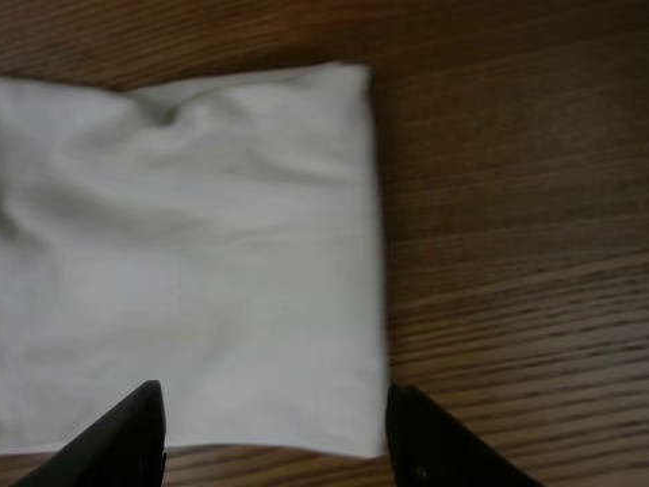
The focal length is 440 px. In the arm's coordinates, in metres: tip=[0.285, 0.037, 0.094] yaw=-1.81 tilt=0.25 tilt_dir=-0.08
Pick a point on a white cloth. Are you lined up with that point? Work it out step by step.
White cloth: at (125, 241)
Going straight down, the gripper lands at: (296, 276)
Error right in the image ≈ -0.079 m
Error up in the image ≈ 0.016 m
Image right, in the arm's axes = (cos(yaw), sin(yaw)) = (cos(-1.81), sin(-1.81)) = (-0.237, -0.972)
Image up, in the arm's axes = (-sin(yaw), cos(yaw)) = (0.972, -0.237)
Move = error right * image right + error up * image up = -0.079 * (-0.237, -0.972) + 0.016 * (0.972, -0.237) = (0.034, 0.073) m
New position = tip + move = (0.285, 0.037) + (0.034, 0.073) = (0.319, 0.110) m
Length of the move = sqrt(0.034^2 + 0.073^2) = 0.081 m
Lined up (within 0.02 m)? 0.081 >= 0.02, so no
